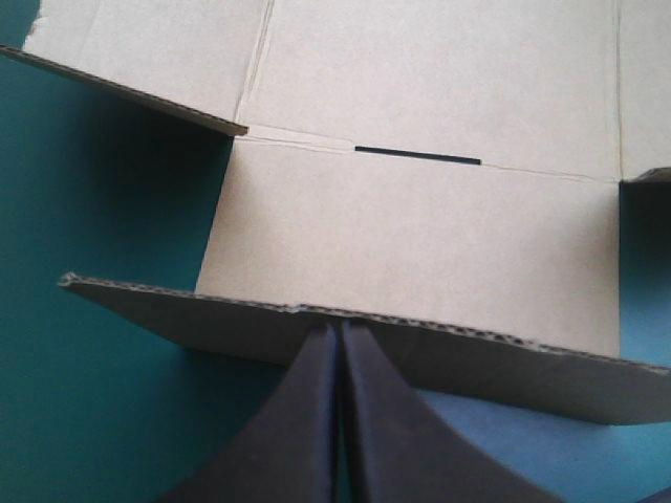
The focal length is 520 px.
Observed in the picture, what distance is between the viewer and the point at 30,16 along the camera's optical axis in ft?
0.941

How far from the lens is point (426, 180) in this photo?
0.778 ft

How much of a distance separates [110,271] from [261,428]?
18.1 centimetres

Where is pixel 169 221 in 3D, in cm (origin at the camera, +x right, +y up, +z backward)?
(-7.4, 0.2, -23.9)

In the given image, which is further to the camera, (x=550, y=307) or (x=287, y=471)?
(x=550, y=307)

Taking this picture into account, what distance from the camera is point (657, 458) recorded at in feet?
0.639

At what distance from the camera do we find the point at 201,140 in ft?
0.825

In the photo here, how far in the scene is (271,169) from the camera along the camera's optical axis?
0.243 meters

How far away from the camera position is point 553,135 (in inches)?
9.48

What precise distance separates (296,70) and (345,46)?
0.028 meters

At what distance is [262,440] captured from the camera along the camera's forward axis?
72mm

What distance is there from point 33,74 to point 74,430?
179 millimetres

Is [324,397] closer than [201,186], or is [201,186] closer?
[324,397]

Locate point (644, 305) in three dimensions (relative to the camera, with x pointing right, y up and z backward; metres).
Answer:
(0.127, -0.032, -0.213)

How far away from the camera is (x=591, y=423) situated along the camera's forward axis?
20.0 cm

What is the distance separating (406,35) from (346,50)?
3.1cm

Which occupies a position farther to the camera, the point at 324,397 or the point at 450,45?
the point at 450,45

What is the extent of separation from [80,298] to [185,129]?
3.61 inches

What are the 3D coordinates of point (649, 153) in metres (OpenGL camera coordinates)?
(0.142, 0.032, -0.235)

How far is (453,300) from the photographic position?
21.8 cm

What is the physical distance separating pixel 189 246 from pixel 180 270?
0.011 meters

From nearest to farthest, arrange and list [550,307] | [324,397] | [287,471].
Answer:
1. [287,471]
2. [324,397]
3. [550,307]

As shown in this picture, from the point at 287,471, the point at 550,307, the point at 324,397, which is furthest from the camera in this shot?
the point at 550,307
